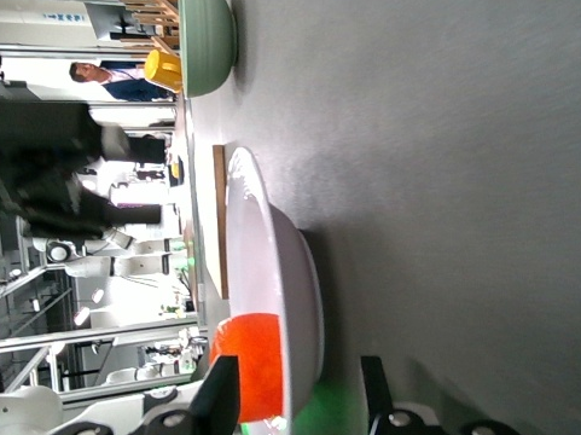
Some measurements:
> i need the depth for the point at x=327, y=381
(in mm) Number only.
271
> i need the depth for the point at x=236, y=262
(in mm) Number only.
398
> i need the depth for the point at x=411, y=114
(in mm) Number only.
162
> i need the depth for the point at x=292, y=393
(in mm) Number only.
223
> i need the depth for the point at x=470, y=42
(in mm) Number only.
128
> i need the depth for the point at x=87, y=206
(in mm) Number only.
442
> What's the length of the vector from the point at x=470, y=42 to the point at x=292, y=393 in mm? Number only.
171
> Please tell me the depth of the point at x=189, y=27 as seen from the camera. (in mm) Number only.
479
